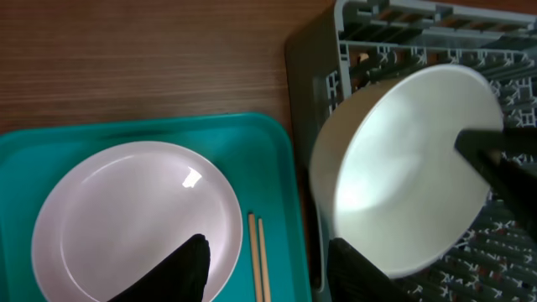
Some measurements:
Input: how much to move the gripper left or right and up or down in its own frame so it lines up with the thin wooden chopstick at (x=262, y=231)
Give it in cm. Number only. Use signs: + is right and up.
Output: [-0.8, -15.2]
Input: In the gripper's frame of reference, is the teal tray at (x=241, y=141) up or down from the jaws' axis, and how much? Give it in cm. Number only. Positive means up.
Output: -5.8
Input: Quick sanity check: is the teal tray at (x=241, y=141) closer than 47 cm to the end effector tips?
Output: yes
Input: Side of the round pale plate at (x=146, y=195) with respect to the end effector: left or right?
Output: left
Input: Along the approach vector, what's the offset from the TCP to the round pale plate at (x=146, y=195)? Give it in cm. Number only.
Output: 15.8
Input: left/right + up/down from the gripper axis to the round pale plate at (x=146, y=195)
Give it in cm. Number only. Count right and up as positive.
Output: [-12.5, -9.1]
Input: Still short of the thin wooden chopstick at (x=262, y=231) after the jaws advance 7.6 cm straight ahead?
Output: yes
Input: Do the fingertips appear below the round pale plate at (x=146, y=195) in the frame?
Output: yes
